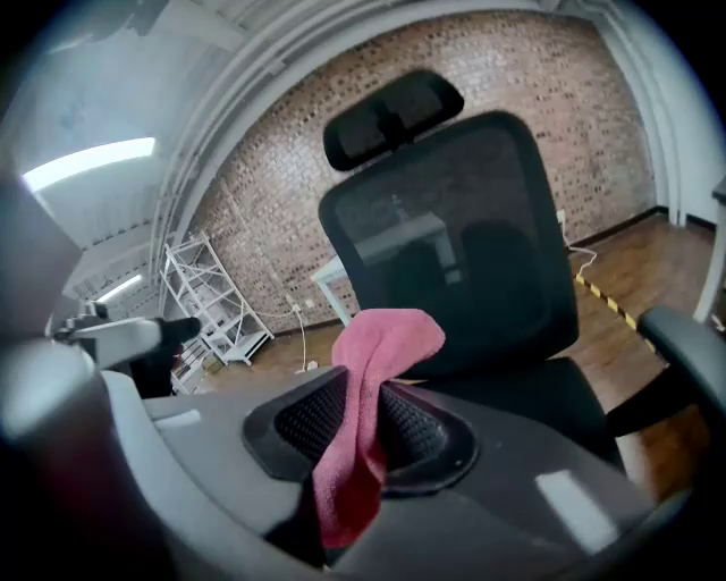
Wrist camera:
In this picture, how far from the camera is the cloth @ (383, 337)? No need to be exact.
Answer: 11 cm
Depth reading at pixel (435, 203)? No need to be exact.
Answer: 29 cm
I wonder if pixel (224, 319) is further away from the camera than pixel (353, 360). Return a boolean.
Answer: true
What's the depth to pixel (224, 379)? No need to be exact.
Answer: 197 cm
Looking at this photo, what's the depth of pixel (318, 347)? No need to be exact.
Answer: 177 cm
Compute the norm of the vector from pixel (224, 379) to pixel (435, 203). No need to be exact.
Answer: 318 cm
how far apart the cloth @ (383, 337) and pixel (300, 277)
No need to be exact.
Answer: 183 cm
